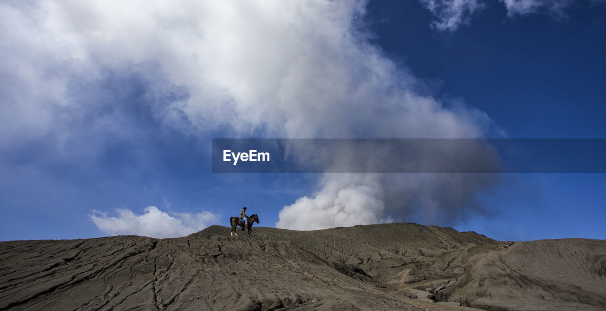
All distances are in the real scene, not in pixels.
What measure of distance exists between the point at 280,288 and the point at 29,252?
14.3 meters

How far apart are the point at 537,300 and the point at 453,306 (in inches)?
212

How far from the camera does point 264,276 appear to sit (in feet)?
59.2

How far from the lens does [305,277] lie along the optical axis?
19.5 m

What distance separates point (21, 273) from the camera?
14.6 m

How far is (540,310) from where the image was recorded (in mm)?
17297

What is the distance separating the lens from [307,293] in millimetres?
15875

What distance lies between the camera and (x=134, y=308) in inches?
498

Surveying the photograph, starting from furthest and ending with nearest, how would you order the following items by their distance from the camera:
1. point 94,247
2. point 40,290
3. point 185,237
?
point 185,237 > point 94,247 > point 40,290

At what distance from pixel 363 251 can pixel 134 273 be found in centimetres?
7001

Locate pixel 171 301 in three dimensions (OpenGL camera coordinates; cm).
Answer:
(-583, -646, -1345)

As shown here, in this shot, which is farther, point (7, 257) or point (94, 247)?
point (94, 247)

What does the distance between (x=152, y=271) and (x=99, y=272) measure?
2.42m

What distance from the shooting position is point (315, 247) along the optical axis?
79438mm

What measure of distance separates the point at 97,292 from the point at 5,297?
321cm

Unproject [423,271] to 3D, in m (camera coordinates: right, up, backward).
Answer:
(17.48, -16.86, -44.12)

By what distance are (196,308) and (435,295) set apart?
20.8m

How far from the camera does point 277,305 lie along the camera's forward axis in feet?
45.9

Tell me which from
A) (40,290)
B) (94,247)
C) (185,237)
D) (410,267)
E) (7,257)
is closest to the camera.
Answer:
(40,290)

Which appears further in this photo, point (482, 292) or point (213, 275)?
point (482, 292)

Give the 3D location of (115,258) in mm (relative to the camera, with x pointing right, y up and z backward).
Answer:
(-10519, -5797, -17047)

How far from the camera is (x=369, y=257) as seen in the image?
7350cm

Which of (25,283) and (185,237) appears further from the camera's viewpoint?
(185,237)
